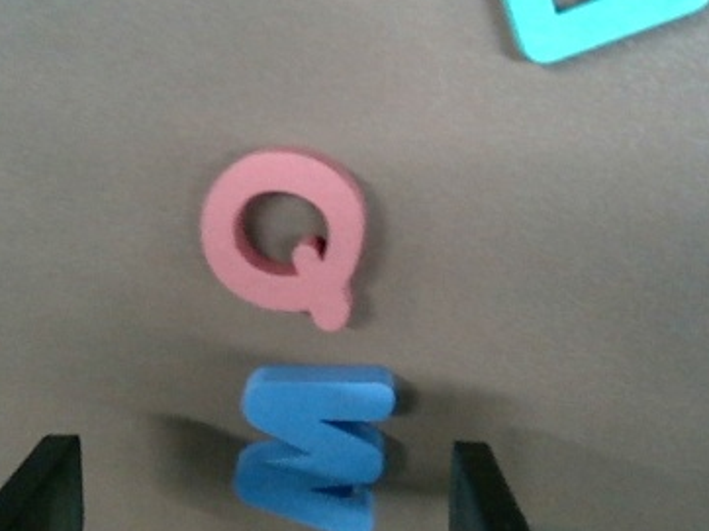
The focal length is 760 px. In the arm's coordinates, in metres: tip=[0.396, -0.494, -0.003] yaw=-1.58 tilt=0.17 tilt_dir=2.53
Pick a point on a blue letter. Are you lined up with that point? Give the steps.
Blue letter: pixel (312, 449)
Going straight down, the gripper lands at: (266, 489)
Offset right in the picture ≈ 0.010 m
Offset up in the picture ≈ 0.010 m
Picture right, in the arm's axes = (cos(yaw), sin(yaw)) = (cos(-1.58), sin(-1.58)) = (-0.009, -1.000)
Picture up, in the arm's axes = (-sin(yaw), cos(yaw)) = (1.000, -0.009)
Move = offset right × picture right + offset up × picture up = 0.010 × (-0.009, -1.000) + 0.010 × (1.000, -0.009) = (0.010, -0.010) m
Goal = tip + move = (0.396, -0.494) + (0.010, -0.010) = (0.406, -0.504) m
Distance to move = √(0.010² + (-0.010)²) = 0.014 m
Lined up (within 0.02 m)? 0.014 < 0.02, so yes
